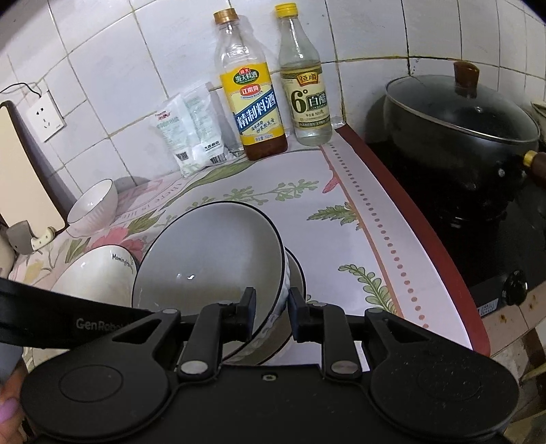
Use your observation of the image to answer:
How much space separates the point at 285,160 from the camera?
0.401 meters

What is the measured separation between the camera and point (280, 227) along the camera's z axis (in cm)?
30.3

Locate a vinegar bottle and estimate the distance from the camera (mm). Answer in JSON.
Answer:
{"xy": [305, 85], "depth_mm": 335}

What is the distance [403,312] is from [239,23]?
425mm

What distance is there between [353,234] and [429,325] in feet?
0.425

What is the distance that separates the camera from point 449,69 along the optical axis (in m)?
0.343

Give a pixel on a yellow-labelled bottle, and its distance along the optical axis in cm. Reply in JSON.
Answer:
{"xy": [250, 102], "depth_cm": 35.0}

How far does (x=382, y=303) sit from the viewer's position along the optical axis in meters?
0.208

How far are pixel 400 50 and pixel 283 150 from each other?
1.023 feet

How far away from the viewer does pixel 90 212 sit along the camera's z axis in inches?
13.92

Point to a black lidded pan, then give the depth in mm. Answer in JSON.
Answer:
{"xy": [457, 137], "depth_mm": 202}

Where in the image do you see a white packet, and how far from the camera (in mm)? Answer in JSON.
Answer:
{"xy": [191, 137], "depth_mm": 398}

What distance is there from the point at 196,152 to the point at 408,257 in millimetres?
362

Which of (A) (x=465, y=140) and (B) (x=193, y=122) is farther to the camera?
(B) (x=193, y=122)

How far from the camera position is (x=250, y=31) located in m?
0.311

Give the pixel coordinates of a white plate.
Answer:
(296,273)

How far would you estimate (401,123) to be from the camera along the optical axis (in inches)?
10.61

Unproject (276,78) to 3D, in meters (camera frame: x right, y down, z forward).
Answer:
(0.013, -0.270, 0.374)

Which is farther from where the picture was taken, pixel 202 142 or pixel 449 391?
pixel 202 142

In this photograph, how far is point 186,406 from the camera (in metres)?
0.043

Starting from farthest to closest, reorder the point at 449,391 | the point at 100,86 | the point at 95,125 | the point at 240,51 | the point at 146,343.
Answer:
the point at 95,125 > the point at 100,86 > the point at 240,51 > the point at 146,343 > the point at 449,391

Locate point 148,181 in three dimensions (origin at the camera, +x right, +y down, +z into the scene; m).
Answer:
(-0.256, -0.116, 0.487)
